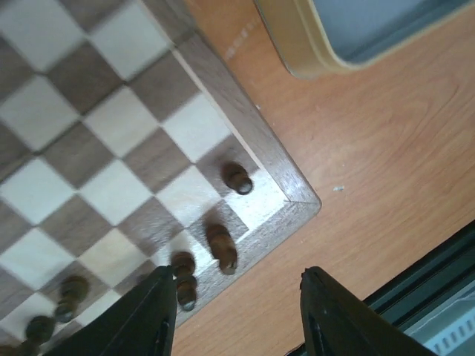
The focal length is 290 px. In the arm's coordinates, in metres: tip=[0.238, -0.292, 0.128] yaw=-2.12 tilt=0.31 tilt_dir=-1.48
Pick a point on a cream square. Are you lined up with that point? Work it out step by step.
Cream square: pixel (122, 122)
Going straight down, the gripper lands at: (201, 198)
Error right in the image ≈ -0.042 m
Error up in the image ≈ 0.048 m
Image right, in the arm's axes = (cos(yaw), sin(yaw)) = (cos(-2.12), sin(-2.12)) = (-0.522, -0.853)
Image up, in the arm's axes = (-sin(yaw), cos(yaw)) = (0.853, -0.522)
Move = error right * image right + error up * image up = -0.042 * (-0.522, -0.853) + 0.048 * (0.853, -0.522) = (0.063, 0.011) m
Goal = tip + move = (0.238, -0.292) + (0.063, 0.011) = (0.301, -0.281) m
Length of the move = sqrt(0.063^2 + 0.011^2) = 0.064 m
Lined up (within 0.02 m)? 0.064 >= 0.02, so no
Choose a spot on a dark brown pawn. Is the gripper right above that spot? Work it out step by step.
Dark brown pawn: pixel (220, 241)
Going straight down, the gripper lands at: (201, 198)
Error right in the image ≈ 0.008 m
Error up in the image ≈ -0.021 m
Image right, in the arm's axes = (cos(yaw), sin(yaw)) = (cos(-2.12), sin(-2.12)) = (-0.522, -0.853)
Image up, in the arm's axes = (-sin(yaw), cos(yaw)) = (0.853, -0.522)
Move = error right * image right + error up * image up = 0.008 * (-0.522, -0.853) + (-0.021) * (0.853, -0.522) = (-0.022, 0.004) m
Goal = tip + move = (0.238, -0.292) + (-0.022, 0.004) = (0.216, -0.288) m
Length of the move = sqrt((-0.022)^2 + 0.004^2) = 0.022 m
Lined up (within 0.02 m)? 0.022 >= 0.02, so no
